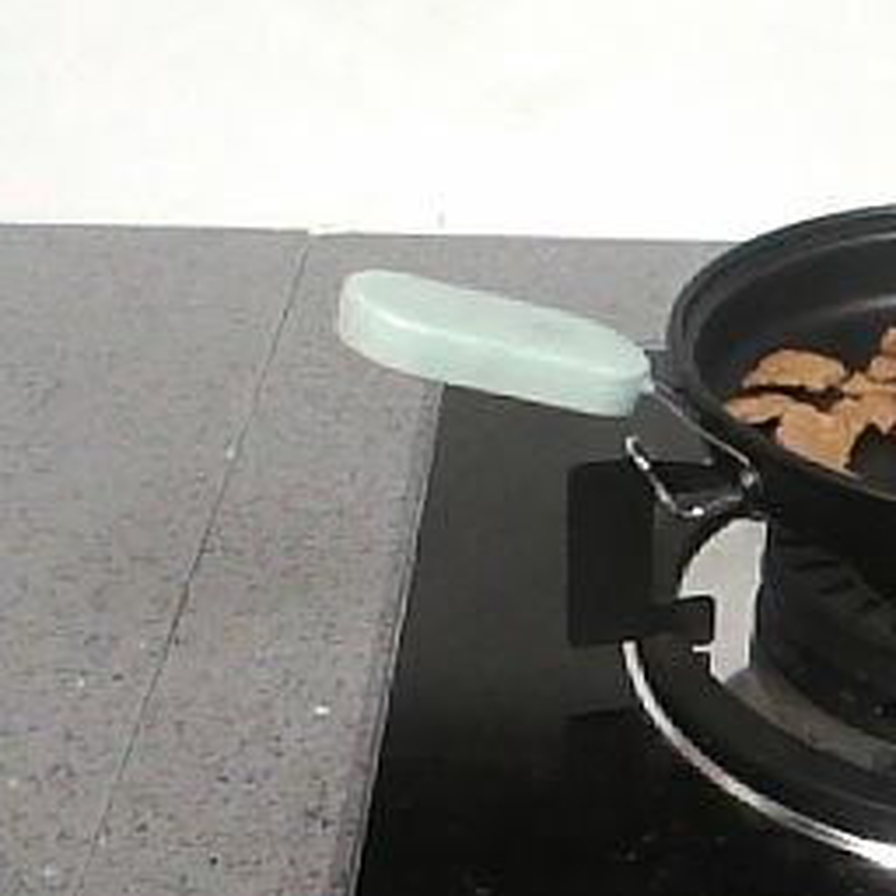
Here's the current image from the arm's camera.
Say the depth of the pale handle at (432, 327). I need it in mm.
The camera is 327 mm from the pale handle at (432, 327).
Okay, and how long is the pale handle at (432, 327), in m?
Somewhere around 0.06 m.
